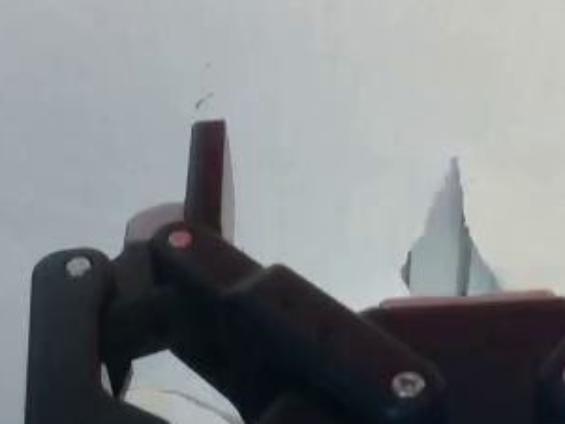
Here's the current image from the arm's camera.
Prompt: Find the distance between the spot at <421, 51> and the camera. In centimetres, please. A rough figure will do.
Response: Close to 64 centimetres.

Prompt: What's the range from the camera to the spot at <451, 74>, in centimetres? A rough figure will do.
Response: 65 centimetres from the camera.

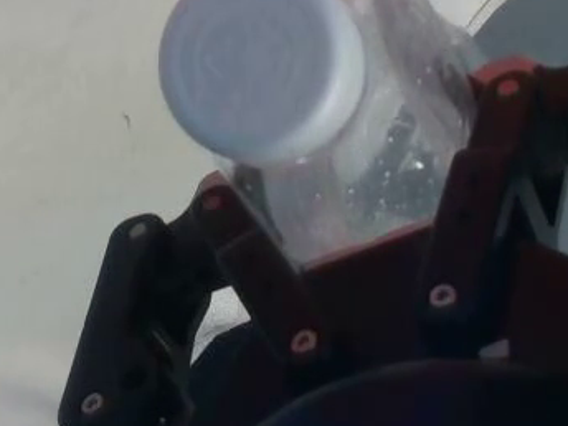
Prompt: Find the distance between the spot at <12, 50> and the camera. In centimetres, please. A rough figure will do.
Response: Close to 42 centimetres.

Prompt: What's the range from the camera to the spot at <30, 9>, in centimetres? A rough figure will do.
Response: 41 centimetres from the camera.

